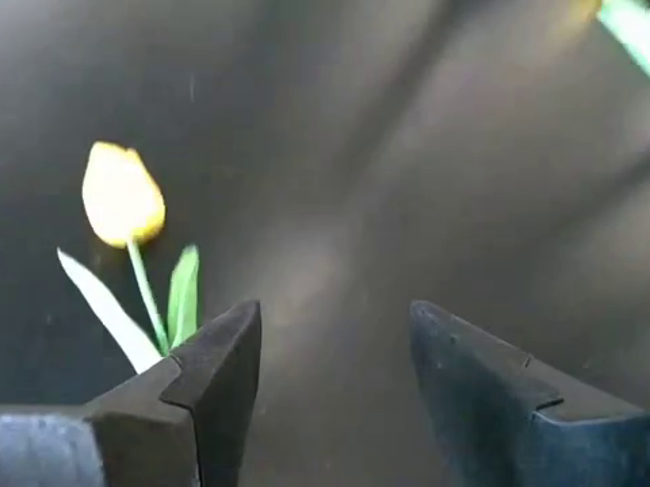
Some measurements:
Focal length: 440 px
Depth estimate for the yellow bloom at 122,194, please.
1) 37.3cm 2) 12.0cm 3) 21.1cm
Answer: 3
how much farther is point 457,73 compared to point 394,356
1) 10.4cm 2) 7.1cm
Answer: 1
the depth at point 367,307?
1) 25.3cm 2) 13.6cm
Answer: 1
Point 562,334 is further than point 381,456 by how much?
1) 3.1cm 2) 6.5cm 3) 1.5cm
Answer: 2
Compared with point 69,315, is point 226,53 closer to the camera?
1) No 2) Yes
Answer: 1
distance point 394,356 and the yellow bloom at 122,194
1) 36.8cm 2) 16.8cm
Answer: 2
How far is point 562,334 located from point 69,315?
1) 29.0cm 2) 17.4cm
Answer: 1
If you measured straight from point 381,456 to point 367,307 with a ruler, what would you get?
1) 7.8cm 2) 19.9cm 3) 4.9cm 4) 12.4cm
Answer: 1
